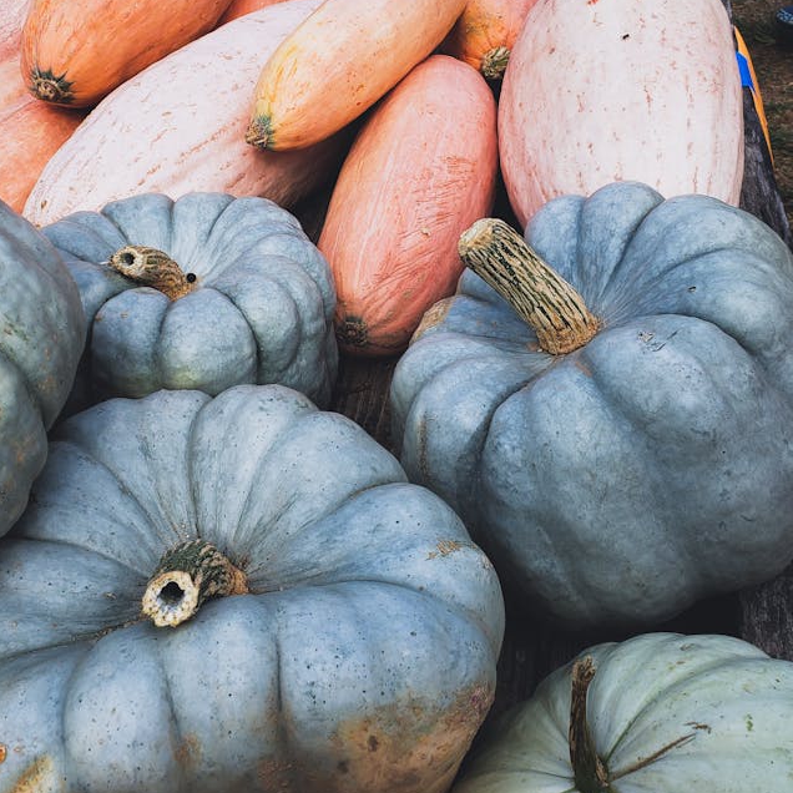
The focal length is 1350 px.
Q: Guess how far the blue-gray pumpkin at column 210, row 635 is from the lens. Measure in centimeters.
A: 71.0 cm or so.
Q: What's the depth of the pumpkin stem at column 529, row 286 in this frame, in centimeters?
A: Maybe 92.0 cm.
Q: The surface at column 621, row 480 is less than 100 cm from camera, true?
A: Yes
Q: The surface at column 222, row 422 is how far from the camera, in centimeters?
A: I'd say 86.7 cm.
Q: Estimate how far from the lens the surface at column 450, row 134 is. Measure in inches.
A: Somewhere near 48.3 in.
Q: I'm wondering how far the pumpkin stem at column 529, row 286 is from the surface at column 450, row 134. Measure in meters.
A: Looks like 0.337 m.
